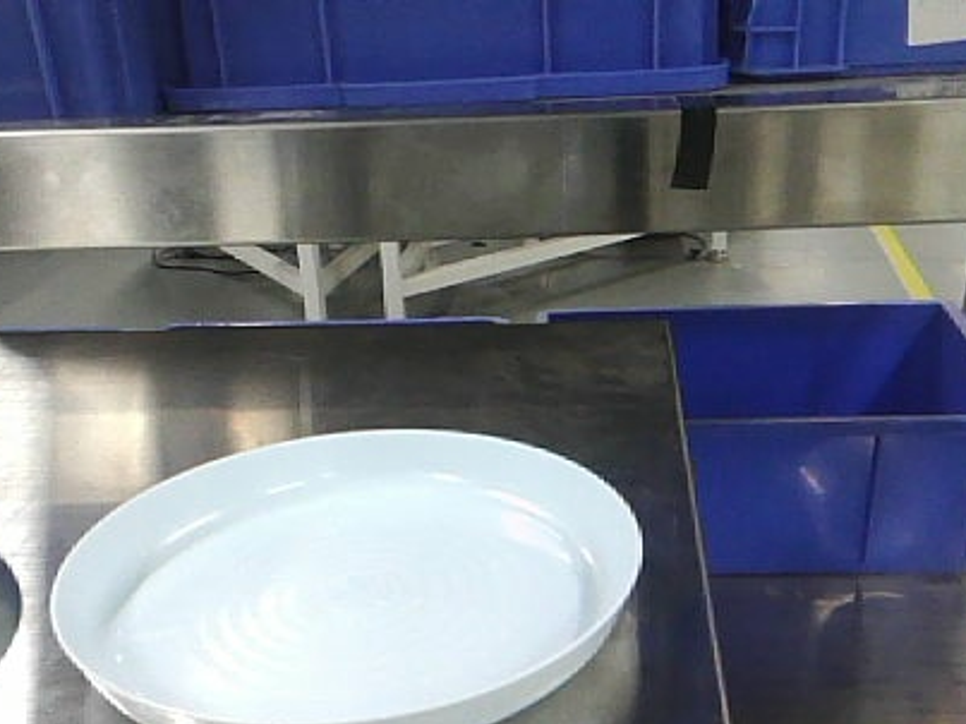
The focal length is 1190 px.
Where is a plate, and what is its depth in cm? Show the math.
Pixel: (360, 593)
Edge pixels: (54, 625), (639, 566)
Size in the image = √((639 − 54)² + (625 − 566)²) = 588 px
Real size ≈ 17.5 cm
Distance from the camera = focal length × real size ÷ size in the image = 1190 × 17.5 ÷ 588 = 35.4 cm
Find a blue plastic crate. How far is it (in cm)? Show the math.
Pixel: (257, 53)
Edge pixels: (185, 55), (720, 55)
Size in the image = 720 − 185 = 535 px
Real size ≈ 32.9 cm
Distance from the camera = focal length × real size ÷ size in the image = 1190 × 32.9 ÷ 535 = 73.2 cm
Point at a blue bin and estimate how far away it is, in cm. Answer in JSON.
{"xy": [854, 430], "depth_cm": 110.3}
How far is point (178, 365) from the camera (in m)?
0.589
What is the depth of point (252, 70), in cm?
73.8
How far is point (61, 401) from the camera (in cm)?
55.7
